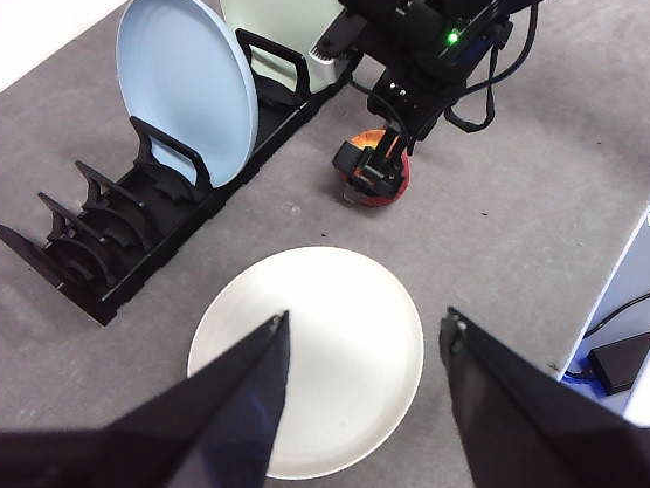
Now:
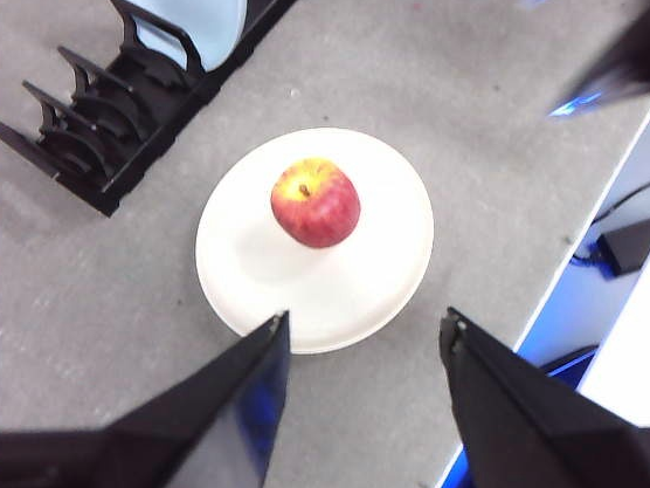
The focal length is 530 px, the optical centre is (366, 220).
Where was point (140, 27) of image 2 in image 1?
[155, 145]
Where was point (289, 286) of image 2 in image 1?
hidden
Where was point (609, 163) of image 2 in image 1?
[592, 290]
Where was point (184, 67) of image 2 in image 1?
[193, 183]
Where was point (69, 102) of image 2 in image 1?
[79, 211]
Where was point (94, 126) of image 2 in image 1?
[101, 238]
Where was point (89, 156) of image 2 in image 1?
[92, 264]
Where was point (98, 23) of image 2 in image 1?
[115, 138]
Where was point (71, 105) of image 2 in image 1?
[81, 215]
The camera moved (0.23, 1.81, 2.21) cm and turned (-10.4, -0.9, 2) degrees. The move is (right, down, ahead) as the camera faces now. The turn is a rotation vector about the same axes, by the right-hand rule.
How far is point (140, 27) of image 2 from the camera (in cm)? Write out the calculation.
Same point in image 1: (155, 145)
Lens distortion: small
Corrected for the turn = (155, 145) rotated by (10.4, 0.9, -2) degrees = (152, 52)
Disparity in y = 52 - 27 = 25 px
Pixels from centre = 52 - 220 = -168 px
Depth = (focal length * move down - pixels from centre * move ahead) / disparity = (530 * 1.81 - (-168) * 2.21) / 25 = (959.3 - (-371.28)) / 25 = 1330.58 / 25 = 53.2 cm
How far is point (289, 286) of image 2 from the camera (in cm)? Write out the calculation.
Same point in image 1: hidden, so can't triangulate
Depth ~ 45.5 cm
